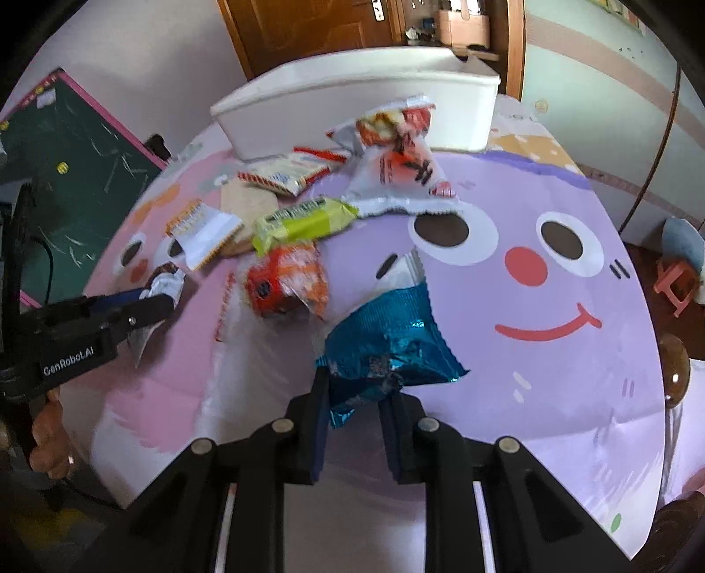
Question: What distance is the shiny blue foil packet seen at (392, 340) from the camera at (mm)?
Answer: 84

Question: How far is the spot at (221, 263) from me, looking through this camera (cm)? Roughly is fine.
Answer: 20

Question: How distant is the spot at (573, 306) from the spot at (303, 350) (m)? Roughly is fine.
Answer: 0.17

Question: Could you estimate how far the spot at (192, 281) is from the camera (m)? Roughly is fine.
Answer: 0.20

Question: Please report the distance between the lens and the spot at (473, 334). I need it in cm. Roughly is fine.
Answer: 14

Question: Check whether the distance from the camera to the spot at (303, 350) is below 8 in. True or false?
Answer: true

